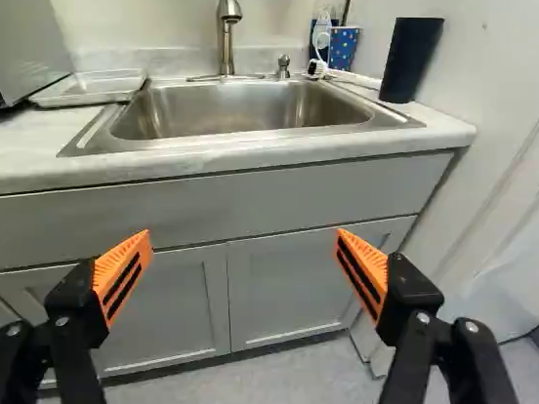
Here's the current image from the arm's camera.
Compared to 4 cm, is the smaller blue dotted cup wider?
yes
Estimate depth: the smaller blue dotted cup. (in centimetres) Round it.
70 cm
